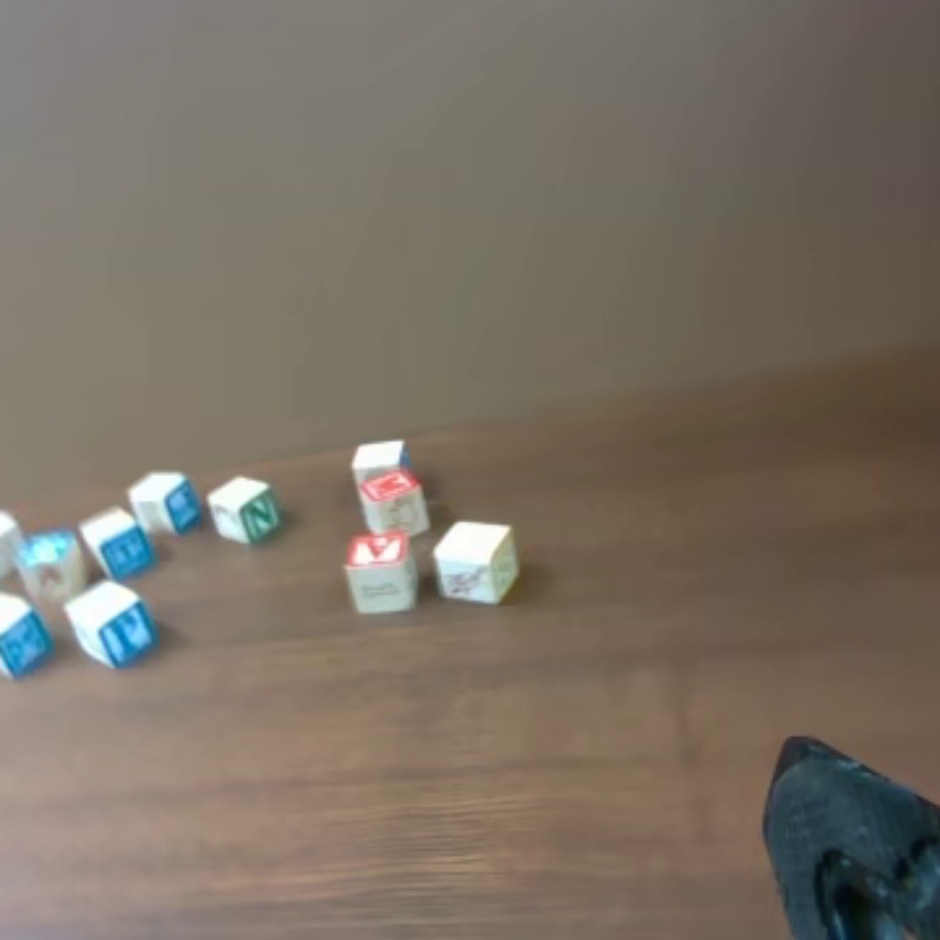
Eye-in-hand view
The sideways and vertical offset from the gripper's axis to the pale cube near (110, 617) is 13.3 cm left and 18.5 cm down.
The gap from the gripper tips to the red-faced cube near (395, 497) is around 39.8 cm.
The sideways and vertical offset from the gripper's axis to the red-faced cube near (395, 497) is 1.8 cm right and 14.9 cm down.
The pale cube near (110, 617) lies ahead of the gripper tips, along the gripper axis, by 29.9 cm.
